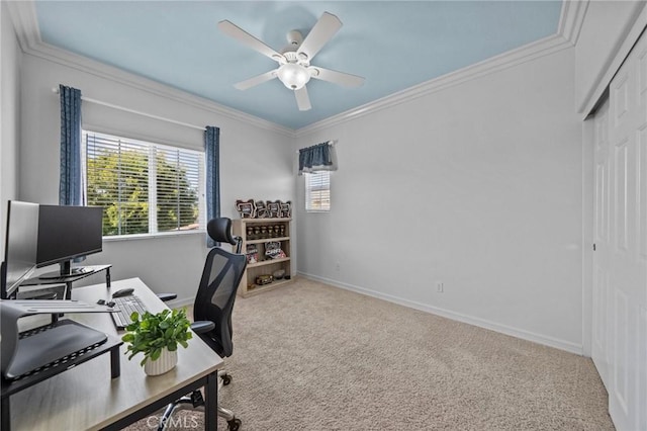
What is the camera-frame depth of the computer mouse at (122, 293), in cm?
174.0
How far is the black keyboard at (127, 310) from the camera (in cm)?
148.4
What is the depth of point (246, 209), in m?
3.842
